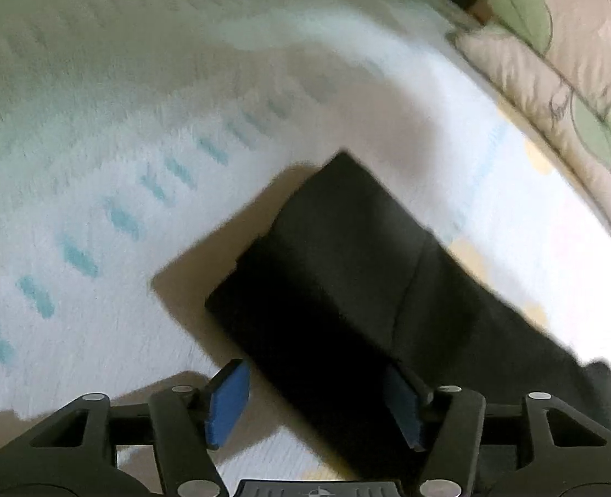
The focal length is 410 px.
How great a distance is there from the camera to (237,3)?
377 millimetres

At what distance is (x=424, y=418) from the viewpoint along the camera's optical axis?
10.0cm

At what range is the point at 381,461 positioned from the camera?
0.18 meters

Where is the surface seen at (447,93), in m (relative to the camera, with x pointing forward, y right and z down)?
(0.520, 0.193, -0.217)

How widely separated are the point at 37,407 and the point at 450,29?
930mm

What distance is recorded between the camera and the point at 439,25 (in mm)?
746

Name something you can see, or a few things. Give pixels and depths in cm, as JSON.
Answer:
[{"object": "bed sheet", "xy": [64, 195], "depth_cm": 18.7}, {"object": "pillow", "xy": [597, 112], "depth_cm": 60.2}]

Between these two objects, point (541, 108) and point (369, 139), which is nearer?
point (369, 139)

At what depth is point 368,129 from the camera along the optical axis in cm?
35.5

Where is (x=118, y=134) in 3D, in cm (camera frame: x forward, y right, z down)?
(22.2, -11.1, -6.9)

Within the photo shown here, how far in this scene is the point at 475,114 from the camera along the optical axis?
1.764 feet

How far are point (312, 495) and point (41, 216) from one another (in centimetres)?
18.5

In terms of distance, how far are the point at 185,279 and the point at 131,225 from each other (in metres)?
0.04

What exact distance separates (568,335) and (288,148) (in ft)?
1.12

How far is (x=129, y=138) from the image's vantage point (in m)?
0.23

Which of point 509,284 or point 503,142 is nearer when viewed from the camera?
point 509,284

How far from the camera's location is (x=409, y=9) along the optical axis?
69.5 centimetres

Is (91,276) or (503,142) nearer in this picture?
(91,276)
